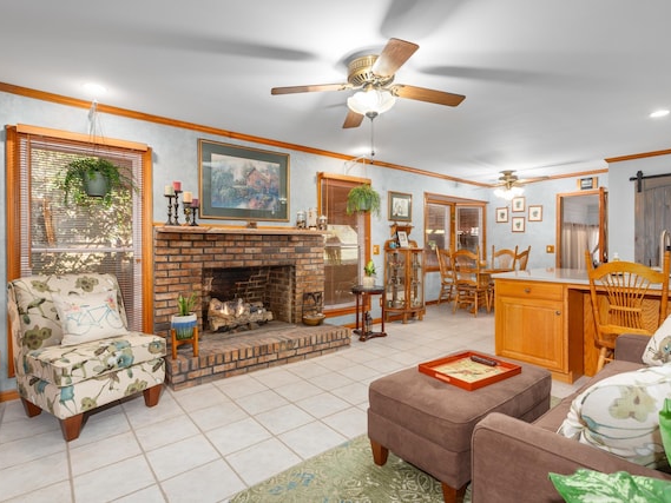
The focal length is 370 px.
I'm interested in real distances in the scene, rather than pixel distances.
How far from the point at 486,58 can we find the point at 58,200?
3.44 metres

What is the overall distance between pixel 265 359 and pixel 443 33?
9.73 feet

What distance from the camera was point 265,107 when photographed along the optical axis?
130 inches

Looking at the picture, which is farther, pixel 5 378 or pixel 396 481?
pixel 5 378

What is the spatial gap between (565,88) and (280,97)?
7.46ft

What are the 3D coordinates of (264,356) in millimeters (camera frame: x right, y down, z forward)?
(-662, 987, 3521)

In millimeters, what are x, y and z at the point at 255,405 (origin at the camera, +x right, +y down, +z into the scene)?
(-585, 1132, 2746)

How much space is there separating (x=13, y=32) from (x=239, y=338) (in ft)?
9.10

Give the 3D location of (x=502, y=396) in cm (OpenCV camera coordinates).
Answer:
(78, 68, 172)

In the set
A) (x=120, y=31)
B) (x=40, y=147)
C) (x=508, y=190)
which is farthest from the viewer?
(x=508, y=190)

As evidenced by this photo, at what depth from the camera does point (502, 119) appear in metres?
3.61

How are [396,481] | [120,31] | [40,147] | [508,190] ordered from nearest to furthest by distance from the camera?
[396,481] → [120,31] → [40,147] → [508,190]

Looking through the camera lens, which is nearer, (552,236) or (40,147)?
(40,147)

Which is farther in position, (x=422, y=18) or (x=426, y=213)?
(x=426, y=213)

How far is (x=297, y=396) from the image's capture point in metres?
2.90

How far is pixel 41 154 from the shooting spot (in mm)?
3042

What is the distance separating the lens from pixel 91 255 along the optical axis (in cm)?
327

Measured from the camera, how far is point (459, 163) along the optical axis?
548 cm

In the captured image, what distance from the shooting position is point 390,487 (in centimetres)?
179

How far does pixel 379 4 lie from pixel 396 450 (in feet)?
7.22

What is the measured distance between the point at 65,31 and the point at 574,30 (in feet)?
9.55

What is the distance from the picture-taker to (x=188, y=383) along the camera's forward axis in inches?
122

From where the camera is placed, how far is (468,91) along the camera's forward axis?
9.64 feet
